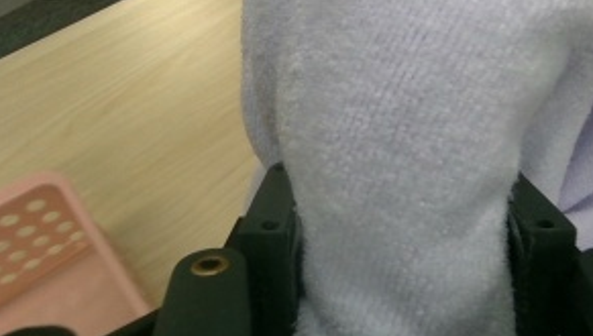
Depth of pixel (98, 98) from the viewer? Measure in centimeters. approximately 40.0 centimeters
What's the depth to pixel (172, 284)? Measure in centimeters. approximately 6.8 centimeters
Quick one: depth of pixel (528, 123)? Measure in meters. approximately 0.074 meters
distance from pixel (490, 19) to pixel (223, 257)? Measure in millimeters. approximately 56 millimeters
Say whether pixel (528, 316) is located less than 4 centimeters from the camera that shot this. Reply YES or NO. NO
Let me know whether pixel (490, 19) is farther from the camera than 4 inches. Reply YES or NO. NO
